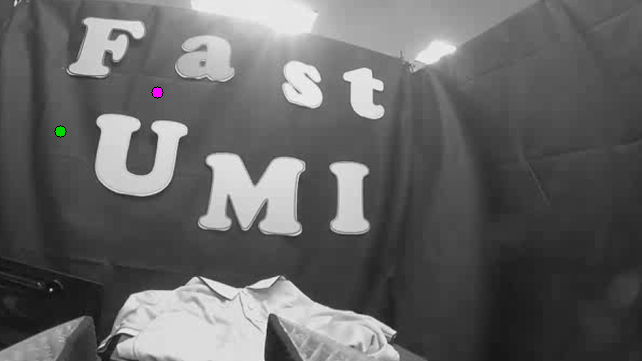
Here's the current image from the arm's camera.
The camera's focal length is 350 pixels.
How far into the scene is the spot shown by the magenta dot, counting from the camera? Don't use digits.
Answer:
one hundred fourteen centimetres
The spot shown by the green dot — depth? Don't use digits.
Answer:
ninety-four centimetres
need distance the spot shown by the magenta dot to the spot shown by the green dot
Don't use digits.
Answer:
thirty-nine centimetres
